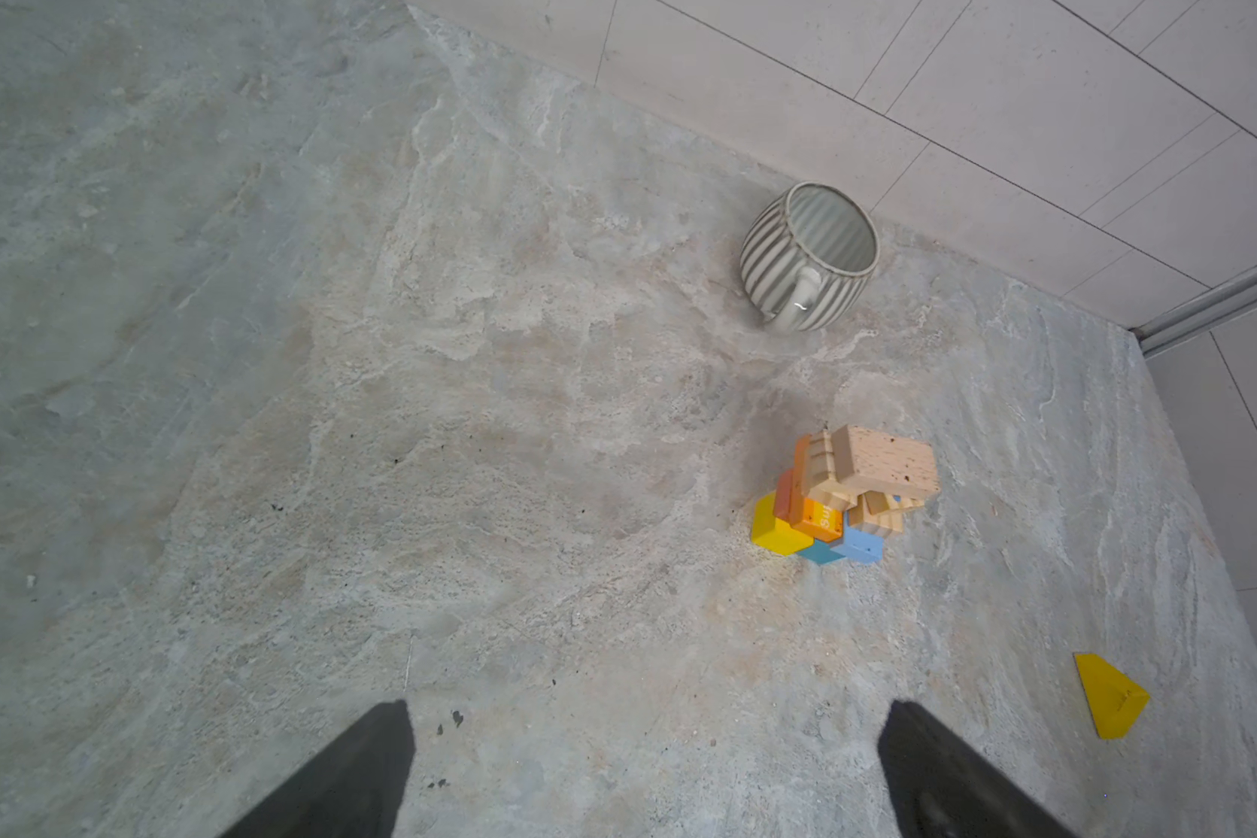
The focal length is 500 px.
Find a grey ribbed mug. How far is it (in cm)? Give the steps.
Location: (834, 241)
Opposite edges: (757, 307), (858, 207)
Apparent span = sqrt((858 - 757)**2 + (307 - 207)**2) = 142 px
Physical span ~ 11.3 cm
Distance from the camera = focal length * physical span / apparent span = 500 * 11.3 / 142 = 39.8 cm
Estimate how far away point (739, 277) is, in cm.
44.4
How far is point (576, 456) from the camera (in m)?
0.33
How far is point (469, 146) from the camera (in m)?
0.39
